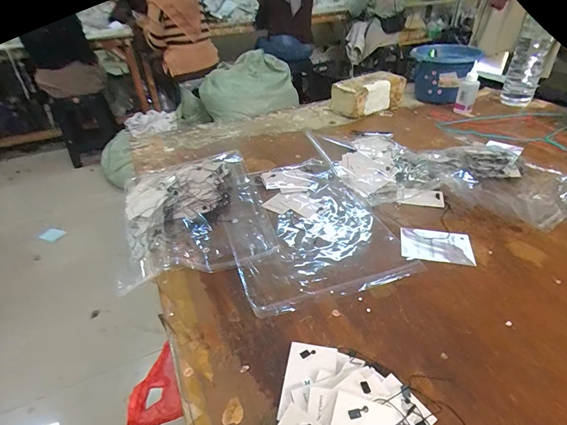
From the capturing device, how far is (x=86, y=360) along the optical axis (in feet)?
4.409

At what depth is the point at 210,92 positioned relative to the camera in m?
1.943

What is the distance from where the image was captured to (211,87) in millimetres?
1955

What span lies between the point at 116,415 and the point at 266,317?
0.963 metres

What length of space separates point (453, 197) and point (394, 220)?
0.129m

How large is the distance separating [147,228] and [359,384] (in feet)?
1.362

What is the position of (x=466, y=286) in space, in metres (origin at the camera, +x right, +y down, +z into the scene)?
(0.244, 0.098, 0.448)

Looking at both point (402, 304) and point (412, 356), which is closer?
point (412, 356)

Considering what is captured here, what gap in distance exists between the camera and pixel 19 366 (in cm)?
150.2

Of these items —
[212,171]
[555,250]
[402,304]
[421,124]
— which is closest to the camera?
[402,304]

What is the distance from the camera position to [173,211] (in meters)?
0.584

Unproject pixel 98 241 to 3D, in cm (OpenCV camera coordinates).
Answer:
(-90.4, 14.3, 164.2)

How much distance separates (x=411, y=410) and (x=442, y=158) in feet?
1.677

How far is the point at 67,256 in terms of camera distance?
1640 millimetres

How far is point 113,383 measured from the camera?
109.5 centimetres

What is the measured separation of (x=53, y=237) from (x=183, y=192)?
1477mm

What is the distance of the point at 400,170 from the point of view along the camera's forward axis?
65.6 cm

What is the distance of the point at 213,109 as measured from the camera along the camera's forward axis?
214.2 centimetres

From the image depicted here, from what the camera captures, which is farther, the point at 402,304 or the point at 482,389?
the point at 402,304

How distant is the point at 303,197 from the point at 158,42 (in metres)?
1.926

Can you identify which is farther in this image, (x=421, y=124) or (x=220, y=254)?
(x=421, y=124)

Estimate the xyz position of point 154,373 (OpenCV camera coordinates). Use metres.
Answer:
(-0.241, 0.301, 0.630)

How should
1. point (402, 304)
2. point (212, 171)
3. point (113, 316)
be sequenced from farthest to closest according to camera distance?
point (113, 316) → point (212, 171) → point (402, 304)
